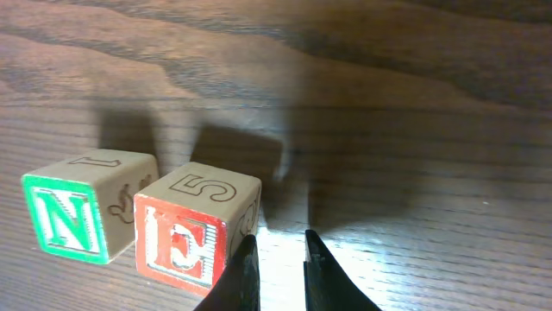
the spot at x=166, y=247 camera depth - 0.09m
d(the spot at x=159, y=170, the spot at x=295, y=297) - 0.08m
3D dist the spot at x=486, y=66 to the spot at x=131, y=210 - 0.12m
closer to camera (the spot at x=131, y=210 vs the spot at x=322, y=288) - The spot at x=322, y=288
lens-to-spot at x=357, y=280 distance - 0.10m
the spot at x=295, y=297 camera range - 0.11m
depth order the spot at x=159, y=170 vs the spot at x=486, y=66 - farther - The spot at x=159, y=170
